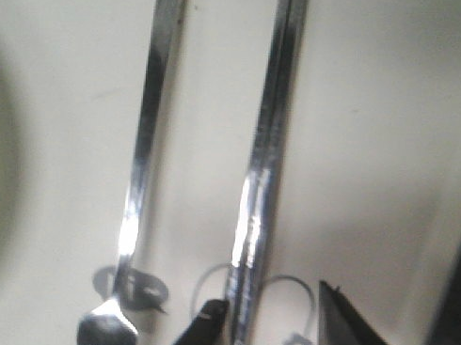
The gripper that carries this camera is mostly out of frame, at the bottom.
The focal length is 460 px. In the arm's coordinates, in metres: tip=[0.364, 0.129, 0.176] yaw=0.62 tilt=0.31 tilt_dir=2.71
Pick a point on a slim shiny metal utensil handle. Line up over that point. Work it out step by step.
Slim shiny metal utensil handle: pixel (259, 192)
Going straight down, the gripper lands at: (302, 276)
Offset right in the image ≈ -0.015 m
Offset up in the image ≈ 0.032 m
Image right, in the arm's axes = (cos(yaw), sin(yaw)) = (cos(0.62), sin(0.62)) = (0.814, 0.581)
Image up, in the arm's axes = (-sin(yaw), cos(yaw)) = (-0.581, 0.814)
Move = offset right * image right + offset up * image up = -0.015 * (0.814, 0.581) + 0.032 * (-0.581, 0.814) = (-0.031, 0.017) m
New position = tip + move = (0.364, 0.129) + (-0.031, 0.017) = (0.333, 0.146) m
Length of the move = sqrt((-0.031)^2 + 0.017^2) = 0.035 m
Lined up to begin with (within 0.02 m)? 0.035 >= 0.02, so no
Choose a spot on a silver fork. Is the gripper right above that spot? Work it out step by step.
Silver fork: pixel (106, 336)
Going straight down, the gripper lands at: (302, 276)
Offset right in the image ≈ -0.076 m
Offset up in the image ≈ -0.022 m
Image right, in the arm's axes = (cos(yaw), sin(yaw)) = (cos(0.62), sin(0.62)) = (0.814, 0.581)
Image up, in the arm's axes = (-sin(yaw), cos(yaw)) = (-0.581, 0.814)
Move = offset right * image right + offset up * image up = -0.076 * (0.814, 0.581) + (-0.022) * (-0.581, 0.814) = (-0.049, -0.062) m
New position = tip + move = (0.364, 0.129) + (-0.049, -0.062) = (0.315, 0.067) m
Length of the move = sqrt((-0.049)^2 + (-0.062)^2) = 0.079 m
Lined up (within 0.02 m)? 0.079 >= 0.02, so no
